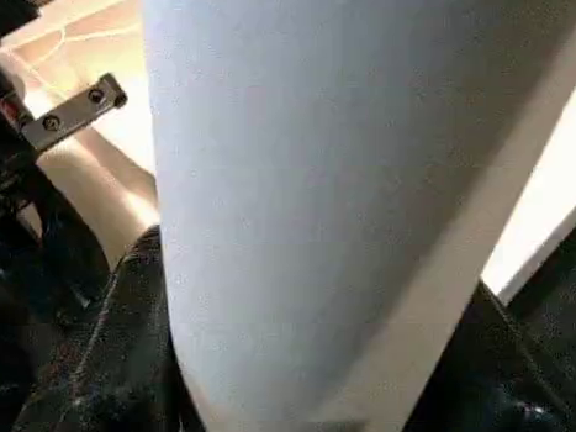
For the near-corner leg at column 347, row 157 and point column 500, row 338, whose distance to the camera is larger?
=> point column 500, row 338
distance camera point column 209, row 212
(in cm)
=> 5.3
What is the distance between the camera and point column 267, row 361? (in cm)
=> 6.2
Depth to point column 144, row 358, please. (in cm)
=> 6.5
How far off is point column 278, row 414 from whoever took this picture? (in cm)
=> 6.8
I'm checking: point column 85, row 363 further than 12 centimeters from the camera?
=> No
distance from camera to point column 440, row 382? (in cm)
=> 7.4
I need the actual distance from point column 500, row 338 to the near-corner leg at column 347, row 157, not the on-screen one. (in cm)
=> 4.3
